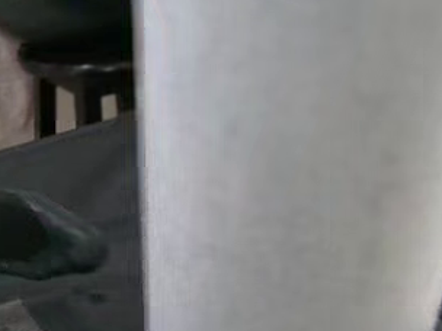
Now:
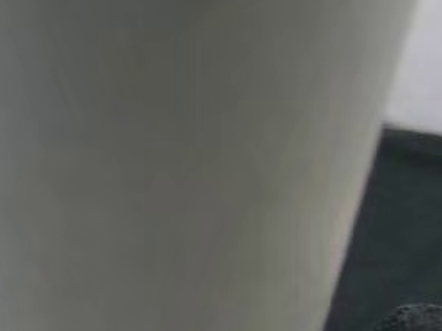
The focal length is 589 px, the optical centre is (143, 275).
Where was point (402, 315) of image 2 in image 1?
on the gripper
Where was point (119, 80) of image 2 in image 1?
out of view
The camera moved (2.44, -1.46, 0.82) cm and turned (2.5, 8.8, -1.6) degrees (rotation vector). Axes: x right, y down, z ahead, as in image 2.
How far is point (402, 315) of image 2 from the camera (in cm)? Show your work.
Match in image 1: it moves with the camera, so can't triangulate
Estimated depth ≈ 9.9 cm
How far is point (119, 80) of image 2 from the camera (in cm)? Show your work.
Match in image 1: out of view, so can't triangulate
Estimated depth ≈ 4.7 cm
